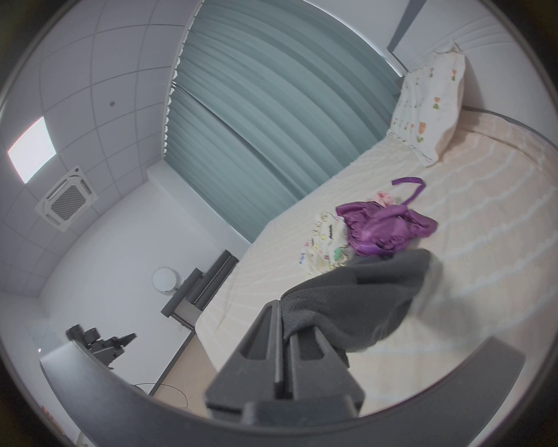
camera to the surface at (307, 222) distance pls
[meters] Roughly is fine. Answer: 0.9 m
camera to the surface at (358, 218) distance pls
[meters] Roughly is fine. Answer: 0.4 m
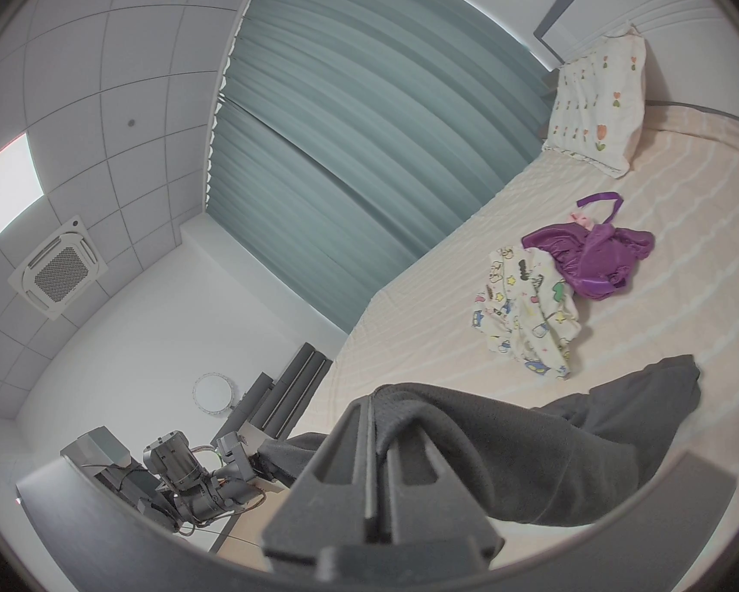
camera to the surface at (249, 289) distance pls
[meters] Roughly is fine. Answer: 2.7 m
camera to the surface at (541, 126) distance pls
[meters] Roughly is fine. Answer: 0.9 m
